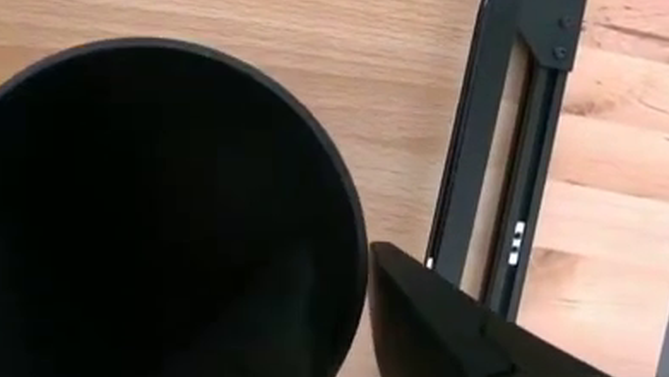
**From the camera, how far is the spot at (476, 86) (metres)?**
About 0.192m from the camera.

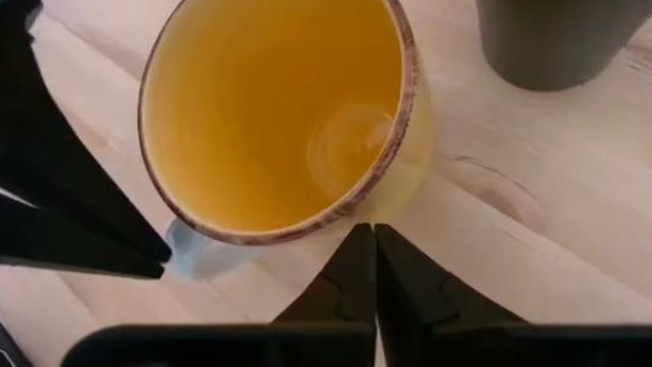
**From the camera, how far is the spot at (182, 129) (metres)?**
About 0.140m from the camera.

